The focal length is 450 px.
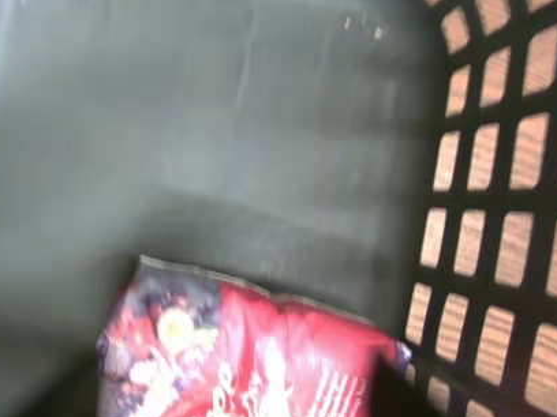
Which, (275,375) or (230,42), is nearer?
(275,375)

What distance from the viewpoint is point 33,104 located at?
20.4cm

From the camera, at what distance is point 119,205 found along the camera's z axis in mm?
212

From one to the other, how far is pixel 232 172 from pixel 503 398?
145mm

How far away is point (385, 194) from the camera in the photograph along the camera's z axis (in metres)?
0.236

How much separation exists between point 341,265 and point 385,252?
2.4 centimetres

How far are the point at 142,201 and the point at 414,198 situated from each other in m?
0.136

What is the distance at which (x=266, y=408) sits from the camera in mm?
179

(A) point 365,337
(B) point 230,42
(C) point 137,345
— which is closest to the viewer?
(C) point 137,345

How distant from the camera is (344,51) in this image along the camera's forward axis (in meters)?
0.234

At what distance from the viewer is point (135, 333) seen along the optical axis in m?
0.174

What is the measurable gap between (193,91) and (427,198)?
12.7cm

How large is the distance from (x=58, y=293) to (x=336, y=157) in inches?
6.12

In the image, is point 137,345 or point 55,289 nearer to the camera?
point 137,345

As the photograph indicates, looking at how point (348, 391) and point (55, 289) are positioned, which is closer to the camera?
point (348, 391)

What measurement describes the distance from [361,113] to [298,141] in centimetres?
3.6

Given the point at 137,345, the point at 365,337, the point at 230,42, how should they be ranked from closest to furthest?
the point at 137,345 < the point at 365,337 < the point at 230,42

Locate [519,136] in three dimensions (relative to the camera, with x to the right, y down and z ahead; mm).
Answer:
(90, -27, 176)

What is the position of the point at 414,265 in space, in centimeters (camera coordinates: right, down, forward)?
(6.7, 2.8, 22.9)

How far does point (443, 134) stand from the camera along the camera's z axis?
222 mm

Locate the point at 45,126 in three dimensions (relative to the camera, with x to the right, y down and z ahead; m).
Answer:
(-0.114, -0.040, 0.205)

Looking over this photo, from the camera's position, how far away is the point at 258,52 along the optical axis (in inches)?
8.88

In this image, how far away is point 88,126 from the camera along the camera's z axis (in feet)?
0.686
